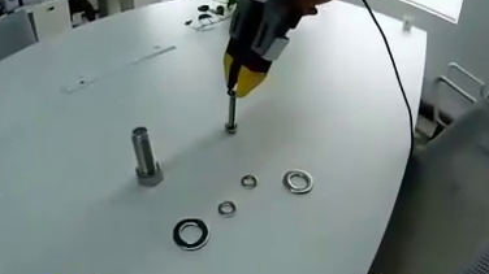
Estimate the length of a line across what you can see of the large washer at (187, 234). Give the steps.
Actual span ≈ 3.3 cm
Opposite edges: (173, 234), (208, 234)
Span in the image = 208 − 173 = 35 px
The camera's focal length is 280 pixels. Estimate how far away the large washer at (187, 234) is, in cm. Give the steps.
Depth = focal length × actual span / span in the image = 280 × 3.3 / 35 = 26.4 cm
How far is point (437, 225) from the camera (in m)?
0.238
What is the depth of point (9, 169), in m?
0.309
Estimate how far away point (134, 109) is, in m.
0.415
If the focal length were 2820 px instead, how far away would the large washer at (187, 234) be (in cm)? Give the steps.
Depth = focal length × actual span / span in the image = 2820 × 3.3 / 35 = 265.9 cm
